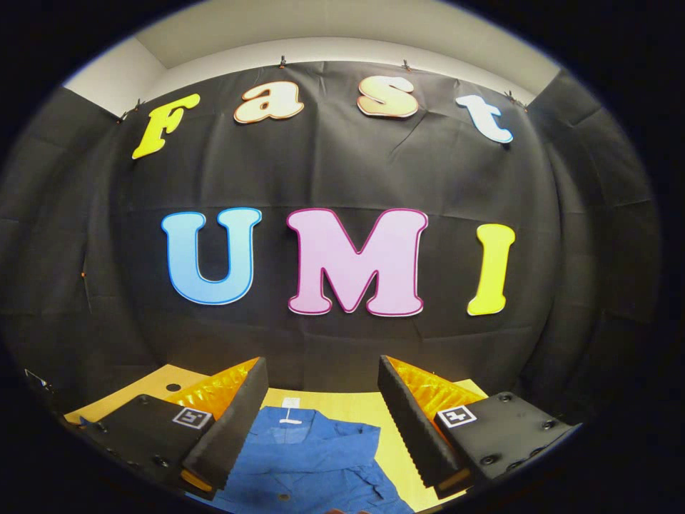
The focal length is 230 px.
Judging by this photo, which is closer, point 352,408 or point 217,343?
point 352,408

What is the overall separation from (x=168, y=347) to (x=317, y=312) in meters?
0.603

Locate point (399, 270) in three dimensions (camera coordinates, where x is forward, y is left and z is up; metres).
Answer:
(0.568, -0.147, -0.039)

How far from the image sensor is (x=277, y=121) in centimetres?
54.9

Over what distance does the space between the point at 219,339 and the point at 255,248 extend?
0.351 meters

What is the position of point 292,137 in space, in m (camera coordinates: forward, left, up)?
(0.553, 0.130, 0.385)

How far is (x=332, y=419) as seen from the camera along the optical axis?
0.464 meters

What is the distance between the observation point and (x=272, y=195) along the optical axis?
22.18 inches

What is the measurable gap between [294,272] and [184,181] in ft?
1.570

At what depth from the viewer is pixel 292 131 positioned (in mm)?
552

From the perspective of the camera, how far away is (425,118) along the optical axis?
0.545 metres

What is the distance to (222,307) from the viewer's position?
0.580 metres

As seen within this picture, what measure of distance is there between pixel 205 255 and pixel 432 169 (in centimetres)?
69.2

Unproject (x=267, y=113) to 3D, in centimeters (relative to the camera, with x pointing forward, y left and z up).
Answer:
(54.7, 21.3, 50.7)

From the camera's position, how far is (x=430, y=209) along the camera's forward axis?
0.559 metres

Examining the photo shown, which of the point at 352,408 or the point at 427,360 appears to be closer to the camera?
the point at 352,408

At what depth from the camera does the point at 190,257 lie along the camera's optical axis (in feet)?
1.847

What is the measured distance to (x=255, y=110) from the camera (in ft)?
1.786

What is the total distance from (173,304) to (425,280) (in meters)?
0.773

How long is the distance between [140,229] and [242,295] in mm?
475
